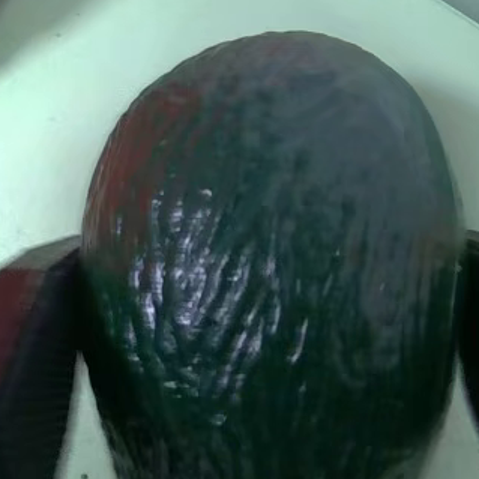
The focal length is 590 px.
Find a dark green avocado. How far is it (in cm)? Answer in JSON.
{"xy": [274, 234], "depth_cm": 6.8}
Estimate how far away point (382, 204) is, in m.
0.071
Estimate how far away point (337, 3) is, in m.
0.120
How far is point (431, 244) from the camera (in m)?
0.074
